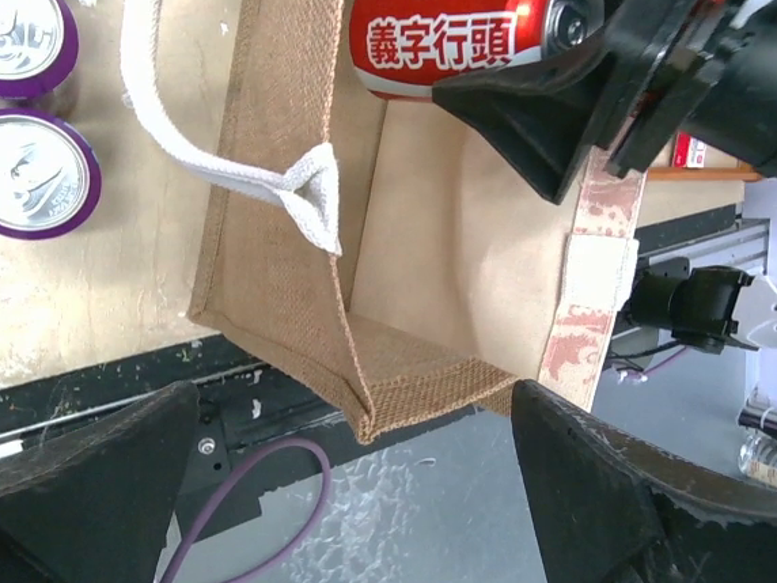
<question>To get the purple can at x=21, y=171 out of the picture by the longest sideways route, do I slide it left or right?</question>
<answer>right</answer>
<question>If the purple can at x=21, y=171 is pushed straight away from the white handle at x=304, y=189, which way does the purple can at x=21, y=171 slide in the image, left or right?</question>
<answer>left</answer>
